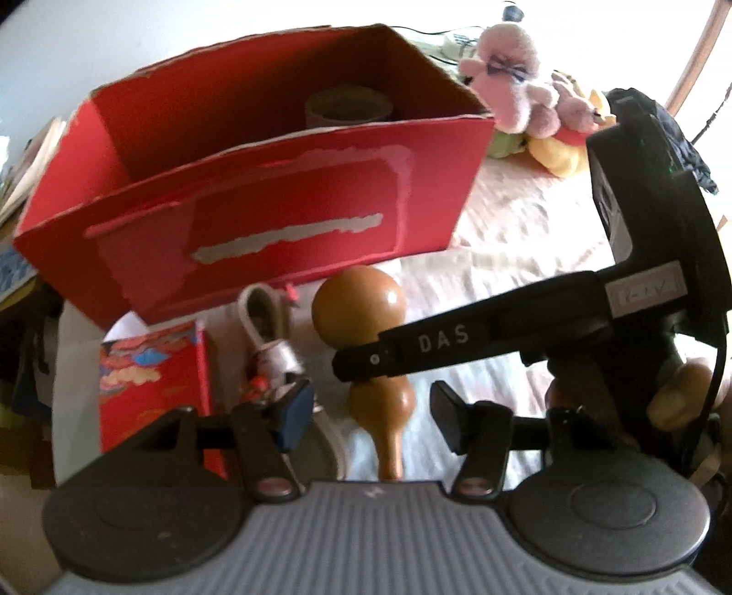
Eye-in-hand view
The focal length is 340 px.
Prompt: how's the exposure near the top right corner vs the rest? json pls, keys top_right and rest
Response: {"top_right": "very bright, washed out", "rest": "moderately lit"}

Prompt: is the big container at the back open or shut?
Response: It's open at the top, so you can see inside.

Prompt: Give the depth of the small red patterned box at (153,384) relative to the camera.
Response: That's 6.4 in.

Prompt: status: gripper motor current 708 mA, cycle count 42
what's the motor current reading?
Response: The gripper motor current is 708 mA.

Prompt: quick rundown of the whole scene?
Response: A pale cloth-covered surface holds a large red box, a smaller red patterned box, a rounded brown wooden-looking object and a looped cord-like item. Plush toys sit at the back right. A black handheld device marked DAS reaches in from the right, held by a hand, and the gripper's dark jaws are along the bottom edge.

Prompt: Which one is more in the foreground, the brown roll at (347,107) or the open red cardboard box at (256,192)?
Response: Going with the open red cardboard box.

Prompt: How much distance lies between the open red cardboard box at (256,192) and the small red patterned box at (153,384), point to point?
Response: roughly 4.9 in

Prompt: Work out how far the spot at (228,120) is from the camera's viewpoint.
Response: About 10.9 in.

